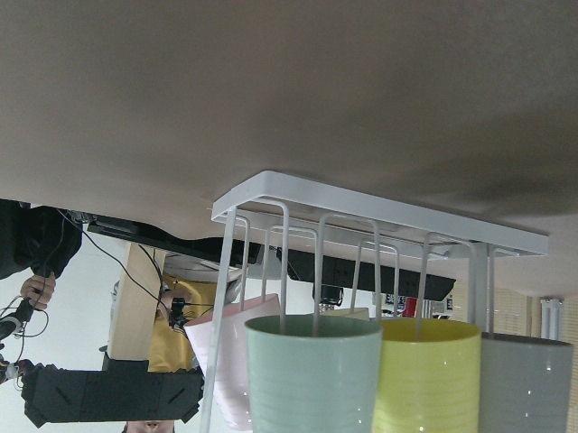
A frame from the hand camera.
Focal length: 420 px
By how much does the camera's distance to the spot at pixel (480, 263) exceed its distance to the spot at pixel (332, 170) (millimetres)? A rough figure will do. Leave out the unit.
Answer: 119
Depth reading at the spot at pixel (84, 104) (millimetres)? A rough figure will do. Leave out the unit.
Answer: 171
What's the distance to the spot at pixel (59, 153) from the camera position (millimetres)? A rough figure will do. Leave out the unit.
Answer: 255
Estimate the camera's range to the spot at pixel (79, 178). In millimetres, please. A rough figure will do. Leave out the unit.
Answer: 320
